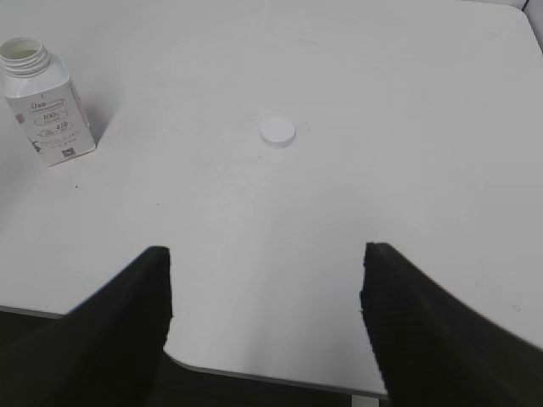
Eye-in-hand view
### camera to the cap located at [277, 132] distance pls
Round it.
46 centimetres.

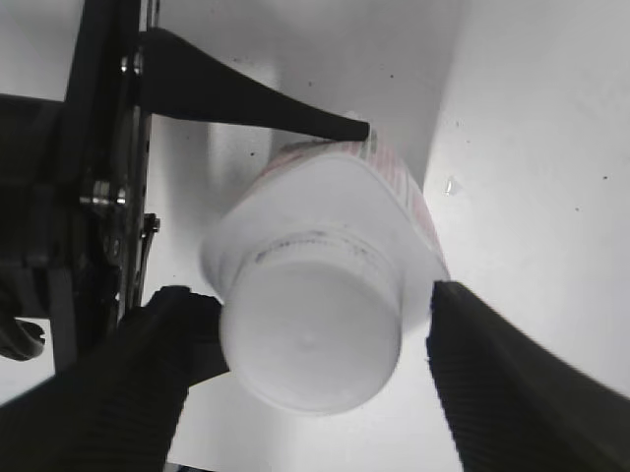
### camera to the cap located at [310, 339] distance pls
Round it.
11 centimetres.

